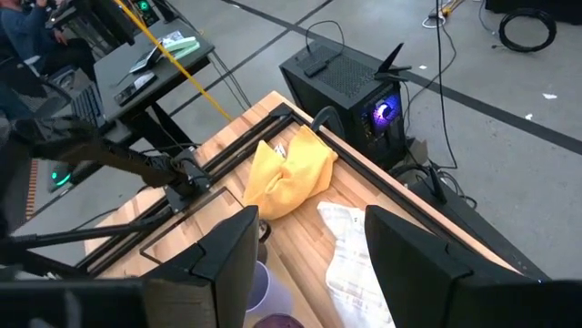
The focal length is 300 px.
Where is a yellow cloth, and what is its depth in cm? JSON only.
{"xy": [286, 173], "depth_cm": 68.0}
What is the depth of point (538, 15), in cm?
176.4
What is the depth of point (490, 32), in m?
2.039
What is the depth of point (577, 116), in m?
1.485
